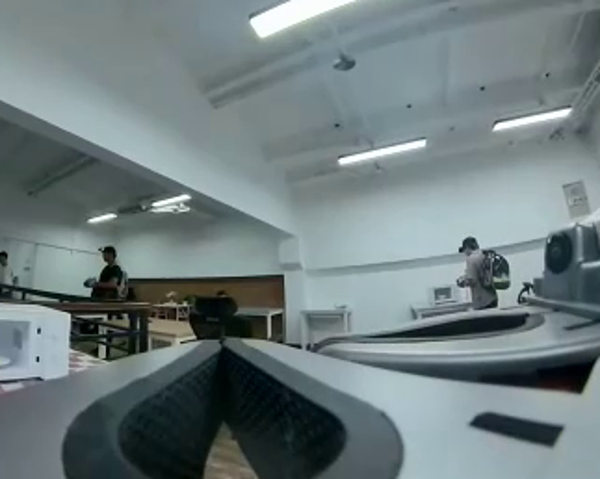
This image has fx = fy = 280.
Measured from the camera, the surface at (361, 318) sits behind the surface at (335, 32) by 3.04 m.
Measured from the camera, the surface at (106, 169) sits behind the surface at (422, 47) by 1.51 m.
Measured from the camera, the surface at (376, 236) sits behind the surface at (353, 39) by 2.46 m.
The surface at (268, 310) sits 5.18 m from the camera.
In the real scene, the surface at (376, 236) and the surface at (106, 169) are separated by 5.09 m, point to point.
